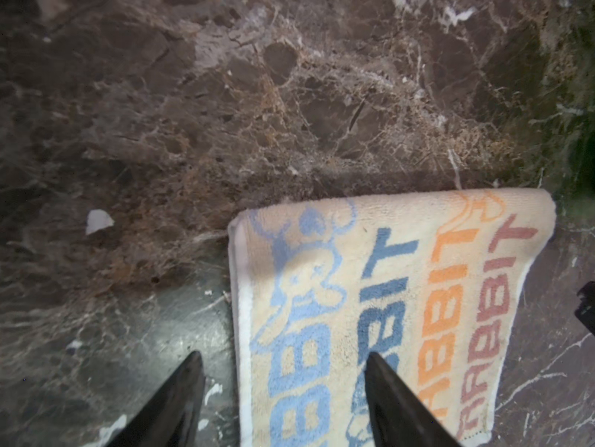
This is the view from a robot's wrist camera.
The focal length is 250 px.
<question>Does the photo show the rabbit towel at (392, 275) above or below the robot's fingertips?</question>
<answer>Above</answer>
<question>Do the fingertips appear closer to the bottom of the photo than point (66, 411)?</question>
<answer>No</answer>
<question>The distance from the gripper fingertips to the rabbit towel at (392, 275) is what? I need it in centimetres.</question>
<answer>About 10.0 centimetres</answer>
